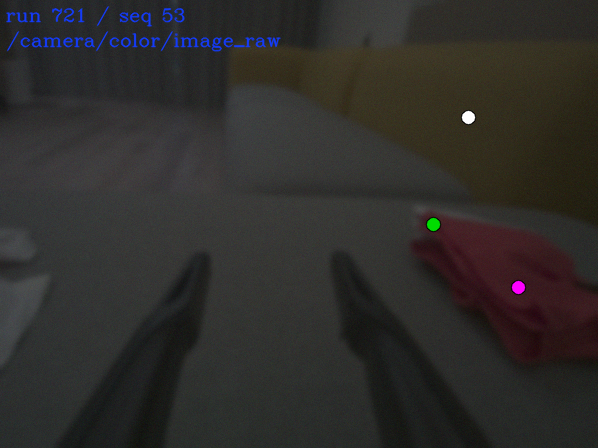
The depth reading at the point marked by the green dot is 28.4 cm.
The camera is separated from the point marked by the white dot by 85.9 cm.
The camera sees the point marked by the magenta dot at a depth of 22.8 cm.
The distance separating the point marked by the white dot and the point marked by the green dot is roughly 72.1 cm.
